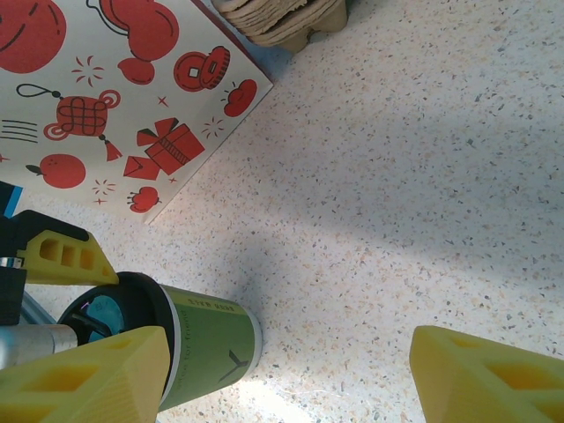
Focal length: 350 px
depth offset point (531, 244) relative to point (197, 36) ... -84 mm.
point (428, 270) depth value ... 220 mm.
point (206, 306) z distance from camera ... 222 mm.
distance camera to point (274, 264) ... 285 mm.
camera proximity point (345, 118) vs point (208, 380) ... Point (208, 380).
